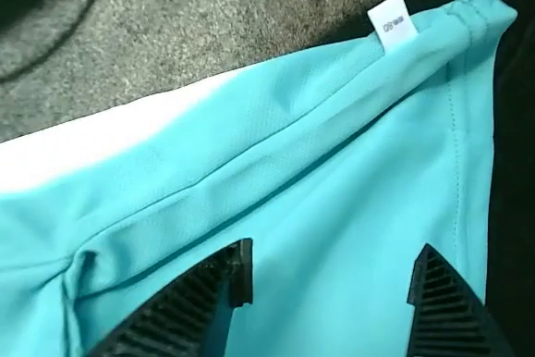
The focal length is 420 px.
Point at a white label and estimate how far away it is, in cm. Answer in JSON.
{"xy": [392, 17], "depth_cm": 15.6}
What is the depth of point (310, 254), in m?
0.150
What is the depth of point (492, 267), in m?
0.161
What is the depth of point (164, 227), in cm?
14.2
